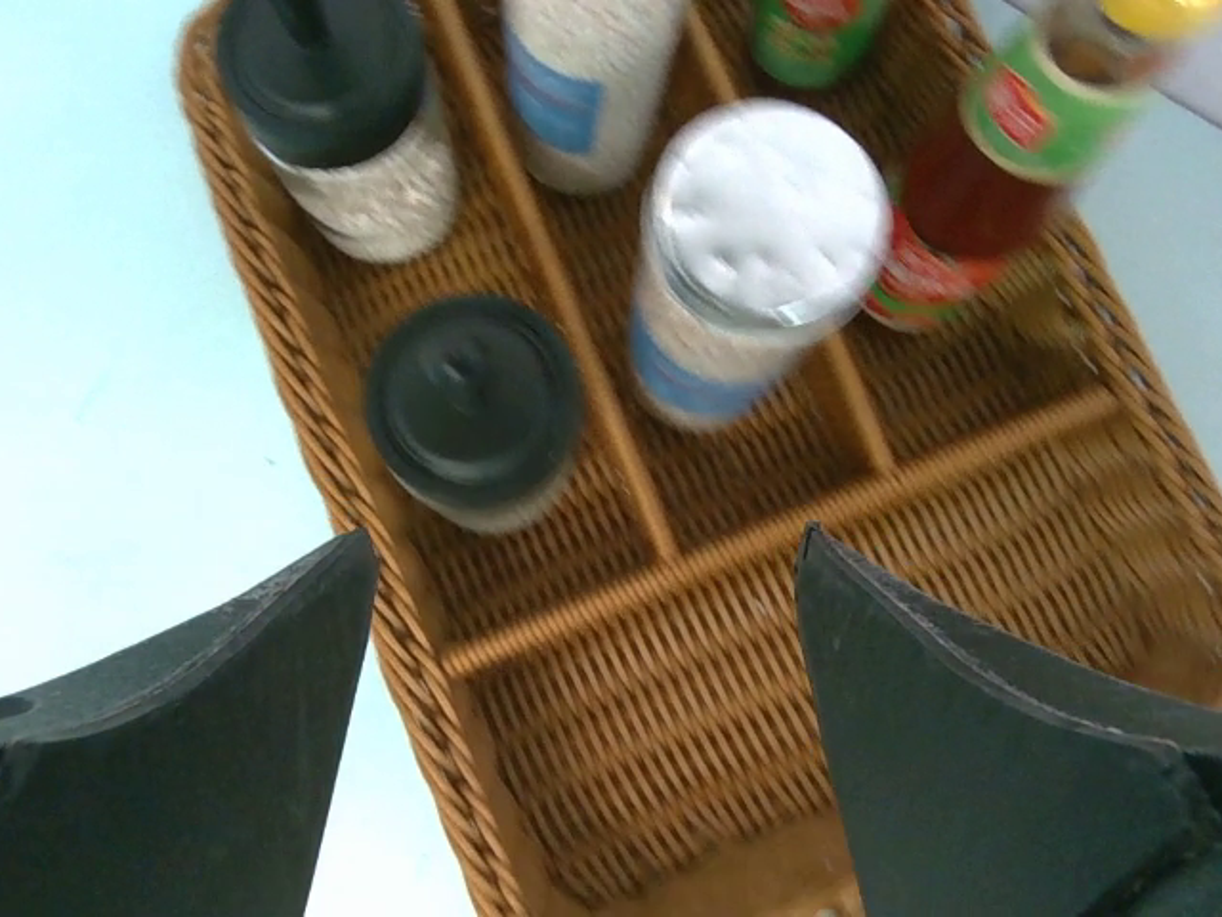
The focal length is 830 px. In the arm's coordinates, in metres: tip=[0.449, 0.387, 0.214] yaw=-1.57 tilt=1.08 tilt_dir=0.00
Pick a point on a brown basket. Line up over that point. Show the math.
Brown basket: at (980, 447)
Spot straight below the gripper: (585, 589)
Offset right in the picture ≈ 0.140 m
Offset up in the picture ≈ 0.047 m
Picture right, in the arm's axes = (cos(yaw), sin(yaw)) = (cos(-1.57), sin(-1.57)) = (0.001, -1.000)
Picture up, in the arm's axes = (-sin(yaw), cos(yaw)) = (1.000, 0.001)
Move = offset right * picture right + offset up * picture up = 0.140 * (0.001, -1.000) + 0.047 * (1.000, 0.001) = (0.047, -0.140) m
Target = tip + move = (0.449, 0.387) + (0.047, -0.140) = (0.496, 0.247) m
Length of the move = sqrt(0.047^2 + (-0.140)^2) = 0.148 m
Lined up before moving (within 0.02 m)? 0.148 >= 0.02, so no
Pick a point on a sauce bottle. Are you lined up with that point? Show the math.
Sauce bottle: at (1053, 96)
Spot straight below the gripper: (585, 589)
Offset right in the picture ≈ 0.118 m
Offset up in the picture ≈ 0.116 m
Picture right, in the arm's axes = (cos(yaw), sin(yaw)) = (cos(-1.57), sin(-1.57)) = (0.001, -1.000)
Picture up, in the arm's axes = (-sin(yaw), cos(yaw)) = (1.000, 0.001)
Move = offset right * picture right + offset up * picture up = 0.118 * (0.001, -1.000) + 0.116 * (1.000, 0.001) = (0.116, -0.118) m
Target = tip + move = (0.449, 0.387) + (0.116, -0.118) = (0.565, 0.269) m
Length of the move = sqrt(0.116^2 + (-0.118)^2) = 0.165 m
Lined up (within 0.02 m)? 0.165 >= 0.02, so no
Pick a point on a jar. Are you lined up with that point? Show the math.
Jar: at (474, 402)
Spot straight below the gripper: (585, 589)
Offset right in the picture ≈ -0.031 m
Offset up in the picture ≈ 0.048 m
Picture right, in the arm's axes = (cos(yaw), sin(yaw)) = (cos(-1.57), sin(-1.57)) = (0.001, -1.000)
Picture up, in the arm's axes = (-sin(yaw), cos(yaw)) = (1.000, 0.001)
Move = offset right * picture right + offset up * picture up = -0.031 * (0.001, -1.000) + 0.048 * (1.000, 0.001) = (0.048, 0.031) m
Target = tip + move = (0.449, 0.387) + (0.048, 0.031) = (0.497, 0.418) m
Length of the move = sqrt(0.048^2 + 0.031^2) = 0.057 m
Lined up (within 0.02 m)? 0.057 >= 0.02, so no
